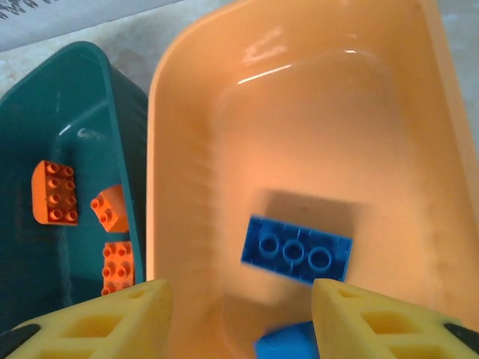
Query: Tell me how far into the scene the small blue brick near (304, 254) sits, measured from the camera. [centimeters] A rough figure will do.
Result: 17 centimeters
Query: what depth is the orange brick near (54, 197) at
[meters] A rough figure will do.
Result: 0.28 meters
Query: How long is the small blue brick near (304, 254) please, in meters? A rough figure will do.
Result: 0.06 meters
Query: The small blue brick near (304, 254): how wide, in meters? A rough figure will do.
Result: 0.03 meters
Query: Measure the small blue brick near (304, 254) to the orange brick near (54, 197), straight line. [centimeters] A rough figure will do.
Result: 24 centimeters
